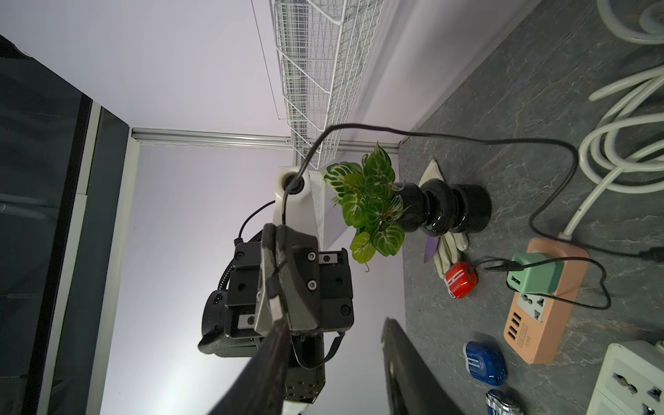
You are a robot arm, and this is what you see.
<question>To grab the green adapter, do I steer left or right?</question>
<answer>Right.</answer>
<question>To grab the orange power strip, do I steer left or right?</question>
<answer>Right.</answer>
<question>Does the hand have to go higher or lower in its camera image to point at the orange power strip?</question>
<answer>Go down.</answer>
